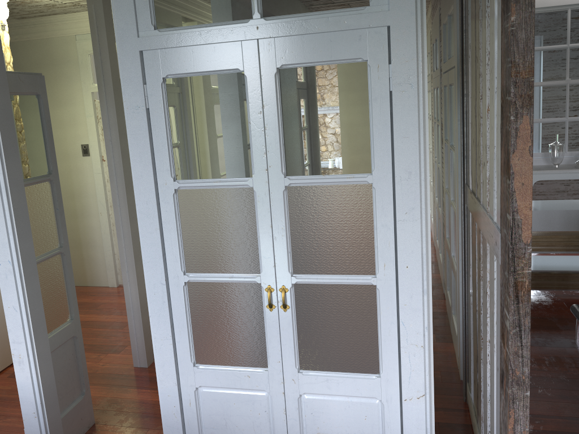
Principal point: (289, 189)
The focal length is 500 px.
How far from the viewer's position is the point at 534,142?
15.1ft

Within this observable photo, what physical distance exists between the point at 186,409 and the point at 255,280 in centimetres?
77

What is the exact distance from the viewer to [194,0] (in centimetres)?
205

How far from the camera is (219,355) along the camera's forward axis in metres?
2.33

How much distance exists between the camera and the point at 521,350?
173 cm

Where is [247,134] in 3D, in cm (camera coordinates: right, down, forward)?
(-18, -23, 211)

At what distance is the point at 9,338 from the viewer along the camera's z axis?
2.55 meters

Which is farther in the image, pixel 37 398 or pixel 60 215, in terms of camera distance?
pixel 60 215

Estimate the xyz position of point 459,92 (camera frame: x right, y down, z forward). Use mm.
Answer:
(1037, -588, 3046)

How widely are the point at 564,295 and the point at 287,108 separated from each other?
3.85 m

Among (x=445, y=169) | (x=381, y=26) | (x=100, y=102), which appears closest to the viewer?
(x=381, y=26)

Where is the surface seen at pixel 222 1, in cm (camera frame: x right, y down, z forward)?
(-27, -76, 203)

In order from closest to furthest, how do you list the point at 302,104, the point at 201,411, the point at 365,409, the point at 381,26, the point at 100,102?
the point at 381,26 < the point at 302,104 < the point at 365,409 < the point at 201,411 < the point at 100,102

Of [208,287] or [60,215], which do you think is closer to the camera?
[208,287]

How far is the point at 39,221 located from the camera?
2.77m

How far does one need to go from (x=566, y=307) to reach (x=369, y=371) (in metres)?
3.03

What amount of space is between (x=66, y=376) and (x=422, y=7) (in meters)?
2.77

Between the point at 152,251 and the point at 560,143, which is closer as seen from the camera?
the point at 152,251

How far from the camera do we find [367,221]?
2.06 m

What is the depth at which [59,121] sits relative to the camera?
18.0ft

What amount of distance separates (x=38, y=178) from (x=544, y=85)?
4139mm

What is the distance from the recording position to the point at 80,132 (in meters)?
5.45

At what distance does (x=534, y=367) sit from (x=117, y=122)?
3.38 meters
